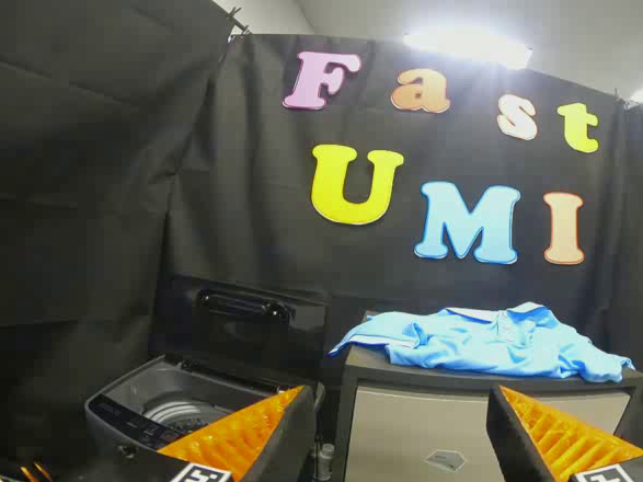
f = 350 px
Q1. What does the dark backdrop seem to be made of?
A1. It seems to be made of black fabric.

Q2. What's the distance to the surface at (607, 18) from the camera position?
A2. 123.5 centimeters

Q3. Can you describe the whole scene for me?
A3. A light blue garment lies on top of a dark-edged cabinet, with an open-lidded washing machine to its left. Behind them hangs a black backdrop with colourful letters spelling "Fast UMI", and a bright ceiling light shines above. Two gripper fingers with orange ridged pads show at the bottom of the view.

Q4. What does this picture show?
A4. A gripper's two orange-padded fingers reach toward a cabinet with a garment lying on it, next to an open washing machine.

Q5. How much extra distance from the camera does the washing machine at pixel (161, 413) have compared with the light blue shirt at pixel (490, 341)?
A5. 19.9 centimeters

